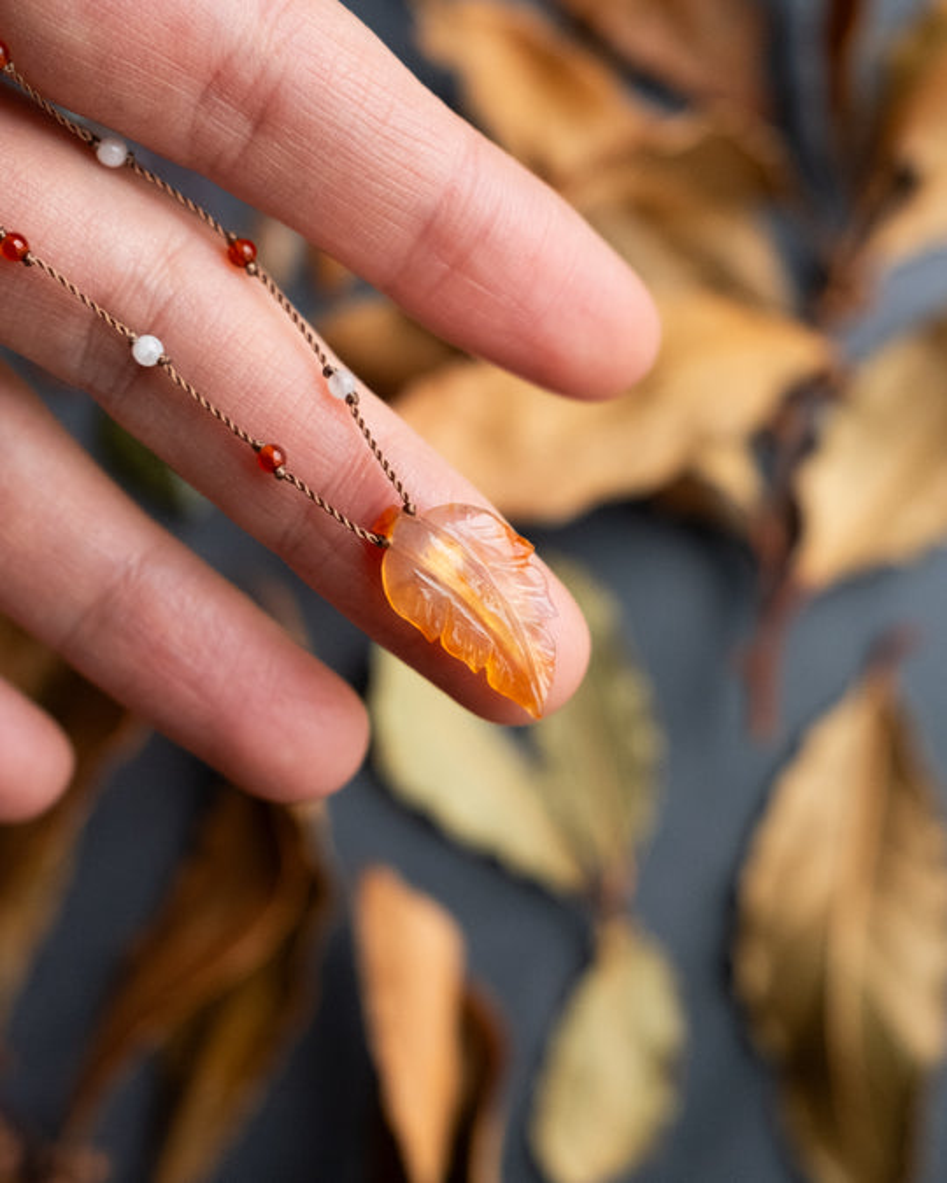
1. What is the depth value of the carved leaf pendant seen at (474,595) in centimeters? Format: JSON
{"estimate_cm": 15.3}
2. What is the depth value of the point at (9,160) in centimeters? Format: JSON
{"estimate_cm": 15.2}
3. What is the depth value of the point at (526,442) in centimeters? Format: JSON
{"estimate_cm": 17.9}
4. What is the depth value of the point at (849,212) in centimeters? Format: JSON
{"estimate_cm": 20.5}
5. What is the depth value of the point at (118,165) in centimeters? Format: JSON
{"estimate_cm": 15.4}
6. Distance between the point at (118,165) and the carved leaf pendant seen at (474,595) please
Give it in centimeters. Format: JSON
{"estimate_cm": 4.6}
